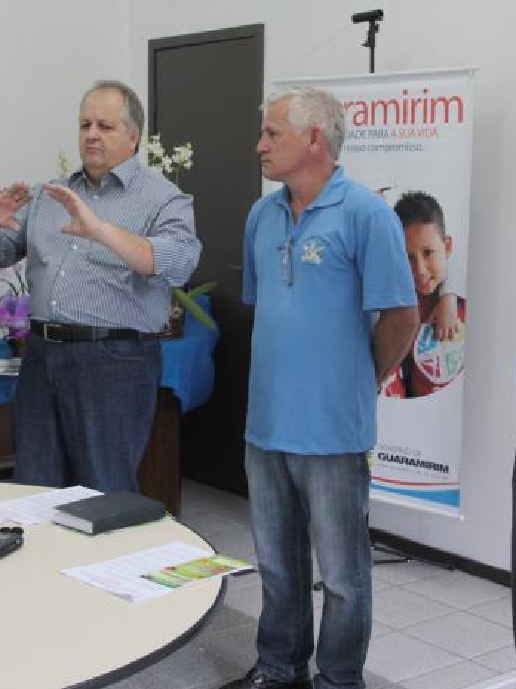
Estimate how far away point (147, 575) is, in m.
1.833
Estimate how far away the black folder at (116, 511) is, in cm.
210.4
